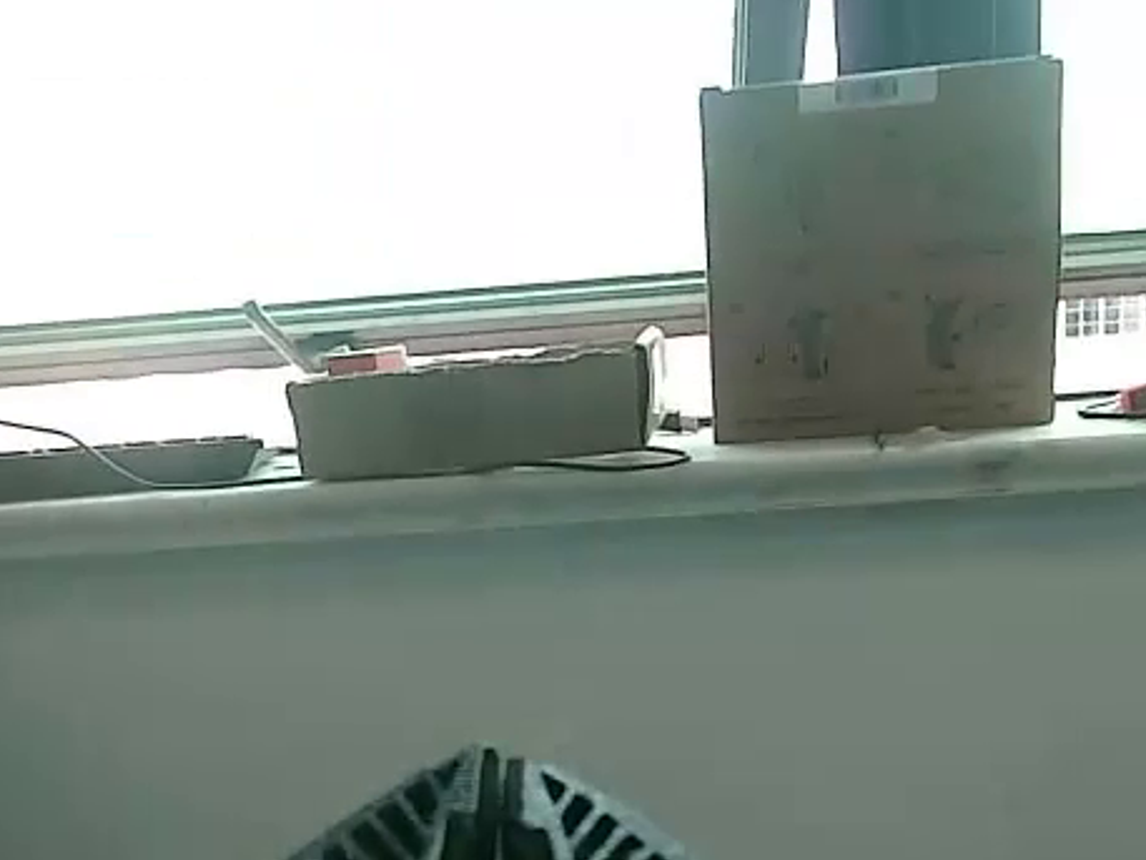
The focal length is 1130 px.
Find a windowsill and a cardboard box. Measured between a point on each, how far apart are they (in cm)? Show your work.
Windowsill: pixel (1069, 457), depth: about 51.8 cm
Cardboard box: pixel (881, 206), depth: about 56.6 cm
Gap in the image plane: about 14.9 cm
Depth gap = 56.6 - 51.8 = 4.8 cm
Straight-line distance = sqrt(gap in the image plane^2 + depth gap^2) = sqrt(14.9^2 + 4.8^2) = 15.7 cm
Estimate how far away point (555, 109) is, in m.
0.80
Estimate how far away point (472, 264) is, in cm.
87.6
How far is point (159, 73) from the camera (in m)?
0.79
